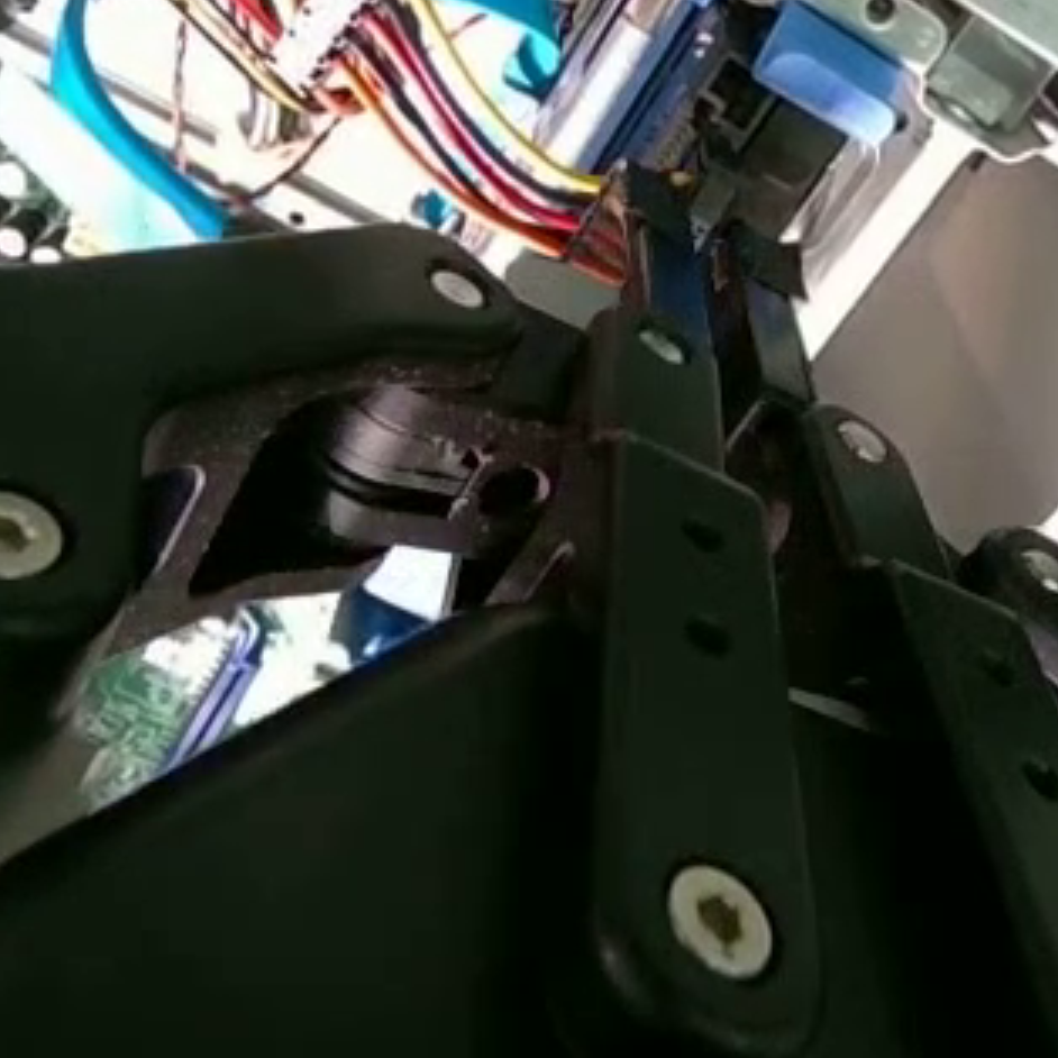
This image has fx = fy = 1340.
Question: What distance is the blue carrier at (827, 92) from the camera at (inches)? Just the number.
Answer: 6.0

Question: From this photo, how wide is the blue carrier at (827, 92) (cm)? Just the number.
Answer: 1.0

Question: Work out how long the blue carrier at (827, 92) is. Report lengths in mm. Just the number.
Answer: 18

